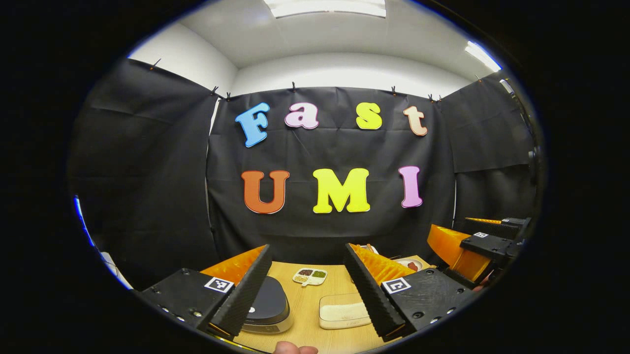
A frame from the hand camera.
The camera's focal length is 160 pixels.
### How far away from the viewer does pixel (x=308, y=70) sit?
43.8 inches or so.

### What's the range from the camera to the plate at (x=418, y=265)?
Roughly 23.0 inches from the viewpoint.

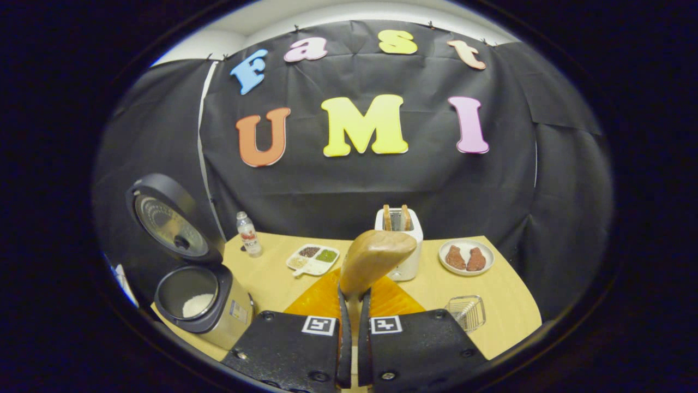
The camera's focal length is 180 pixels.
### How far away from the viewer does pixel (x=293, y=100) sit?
25.8 inches or so.

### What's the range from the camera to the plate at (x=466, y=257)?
Roughly 18.2 inches from the viewpoint.

